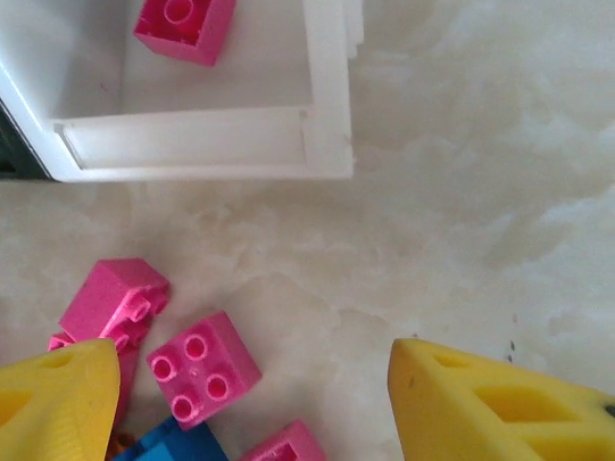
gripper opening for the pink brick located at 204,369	3 centimetres
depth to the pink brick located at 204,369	17 centimetres
